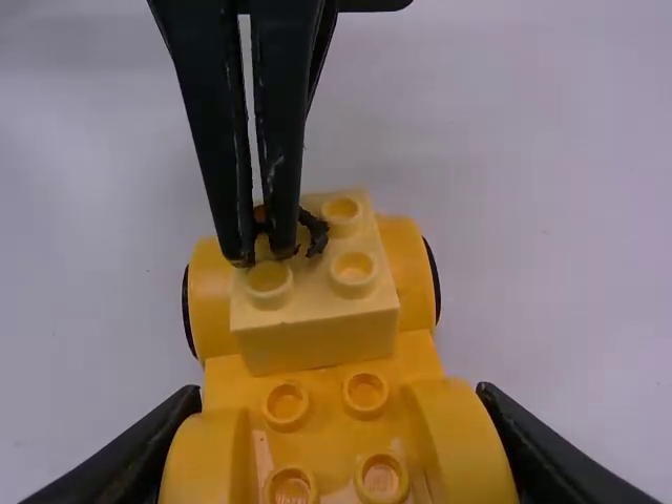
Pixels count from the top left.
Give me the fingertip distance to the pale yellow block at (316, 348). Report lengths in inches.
0.8
